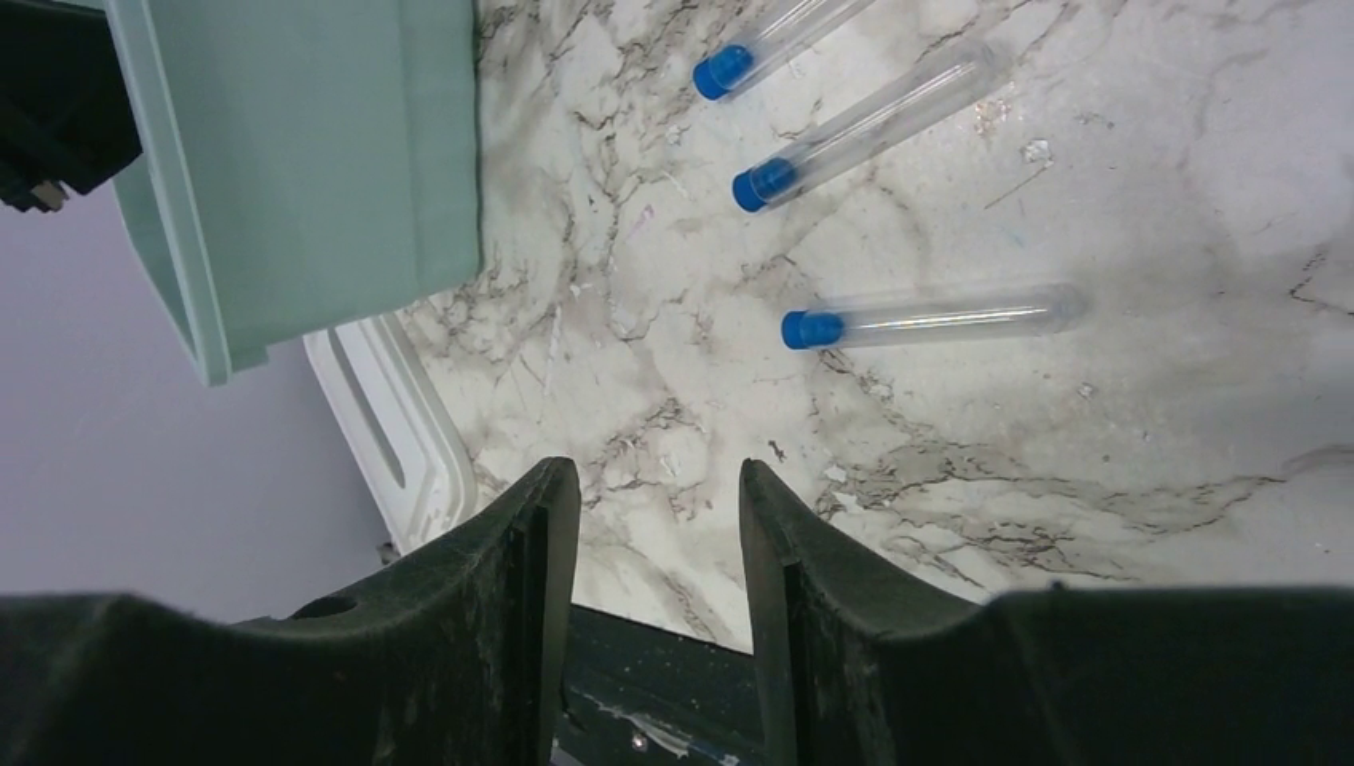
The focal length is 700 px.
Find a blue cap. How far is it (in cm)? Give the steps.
Location: (810, 331)
Endpoints: (781, 330), (843, 330)
Size in the image = 843 − 781 = 62 px
Real size ≈ 2.0 cm
Depth = focal length × real size ÷ size in the image = 700 × 2.0 ÷ 62 = 22.6 cm
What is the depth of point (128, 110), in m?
0.270
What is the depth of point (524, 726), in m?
0.102
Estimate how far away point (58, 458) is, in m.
0.602
